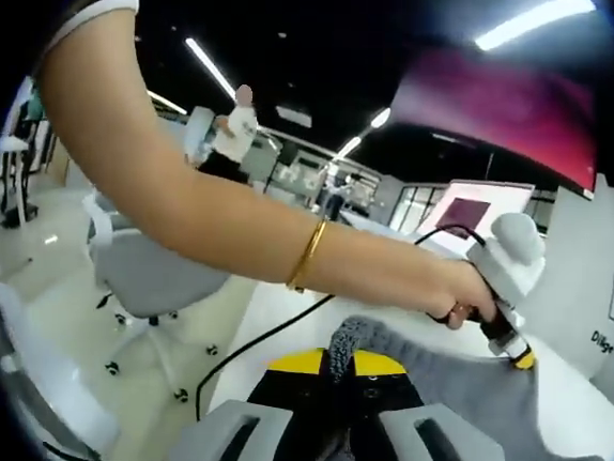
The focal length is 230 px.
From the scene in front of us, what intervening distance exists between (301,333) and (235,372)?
4.03 inches

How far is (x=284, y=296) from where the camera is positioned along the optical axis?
30.6cm

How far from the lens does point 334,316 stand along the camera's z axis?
298 millimetres

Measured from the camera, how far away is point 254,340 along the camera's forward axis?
186 millimetres

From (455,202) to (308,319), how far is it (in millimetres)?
536

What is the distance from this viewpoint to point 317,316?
0.932ft

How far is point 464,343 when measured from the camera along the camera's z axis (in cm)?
31.8

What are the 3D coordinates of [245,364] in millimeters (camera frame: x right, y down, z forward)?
(-55, 112, 161)

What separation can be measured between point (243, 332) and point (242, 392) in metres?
0.08

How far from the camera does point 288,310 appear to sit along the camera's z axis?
0.896 ft

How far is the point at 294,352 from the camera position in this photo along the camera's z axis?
7.80 inches

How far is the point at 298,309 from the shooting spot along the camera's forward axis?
0.936 feet

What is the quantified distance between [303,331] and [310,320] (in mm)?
31

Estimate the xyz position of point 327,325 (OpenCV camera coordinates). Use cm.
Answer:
(2.5, 12.2, 26.8)

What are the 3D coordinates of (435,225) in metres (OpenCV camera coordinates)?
(0.368, -0.020, 0.568)

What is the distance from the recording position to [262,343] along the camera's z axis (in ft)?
0.64
